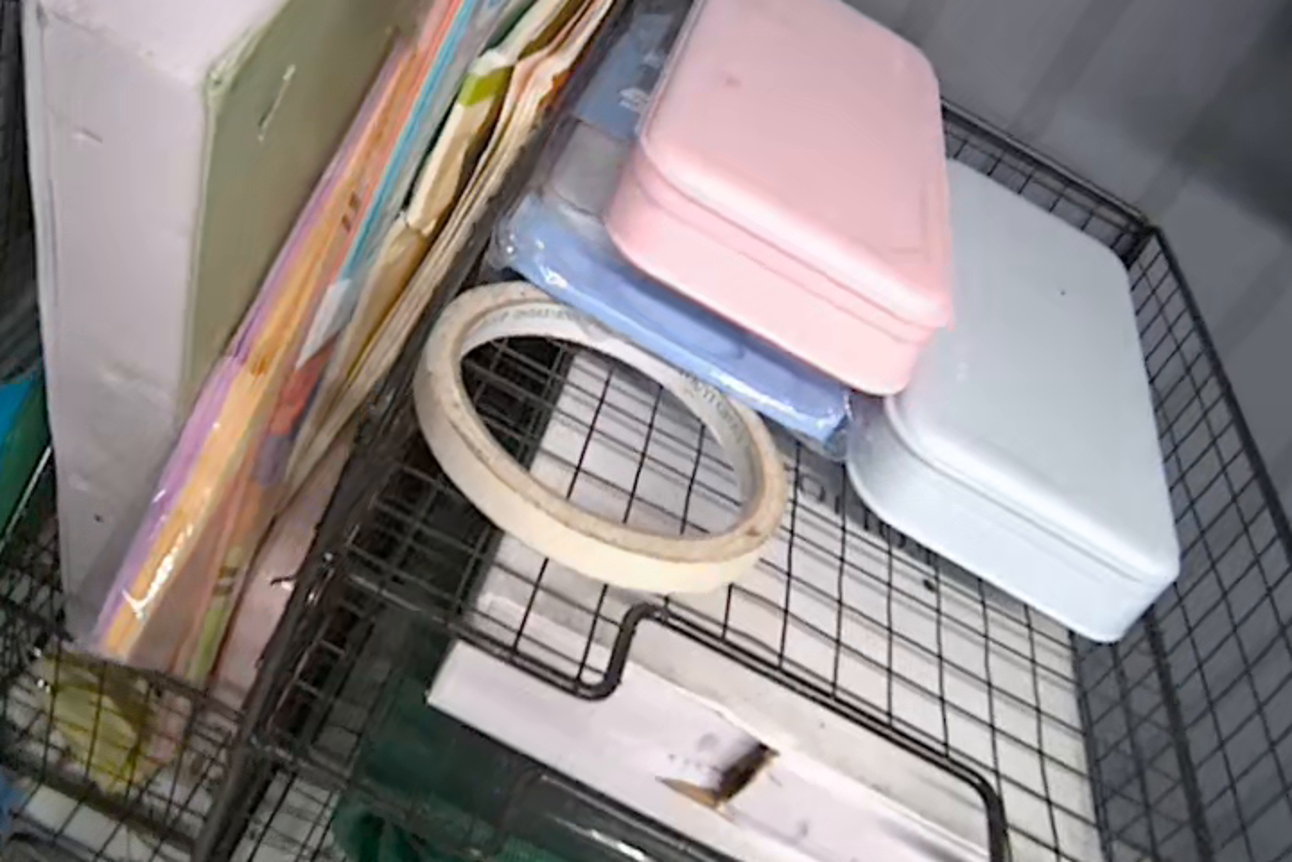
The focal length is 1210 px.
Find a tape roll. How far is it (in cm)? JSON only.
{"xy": [646, 559], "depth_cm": 25.7}
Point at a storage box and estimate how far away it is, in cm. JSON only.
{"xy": [777, 207], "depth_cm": 28.2}
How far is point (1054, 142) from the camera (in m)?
0.457
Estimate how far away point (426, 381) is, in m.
0.269
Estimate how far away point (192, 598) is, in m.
0.333
